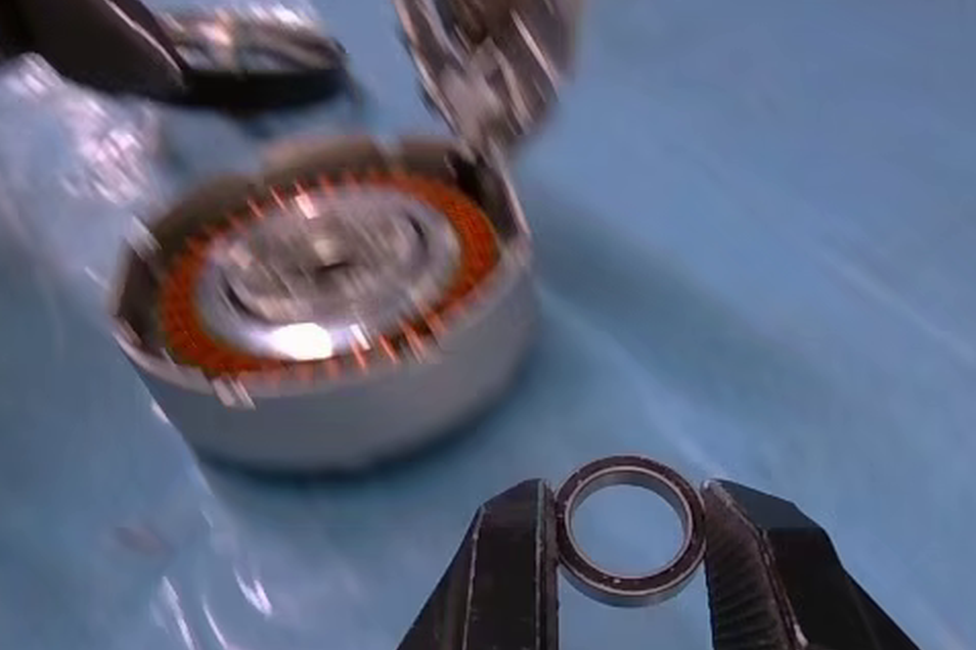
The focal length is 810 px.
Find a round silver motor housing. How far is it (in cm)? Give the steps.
Location: (252, 420)
Endpoints: (148, 387), (522, 222)
Size in the image = sqrt((522 - 148)**2 + (387 - 222)**2) = 409 px
True size ~ 8.6 cm
Distance = focal length * true size / size in the image = 810 * 8.6 / 409 = 17.0 cm
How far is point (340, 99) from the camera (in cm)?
31.1
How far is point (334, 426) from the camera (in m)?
0.159
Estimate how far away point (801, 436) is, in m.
0.177
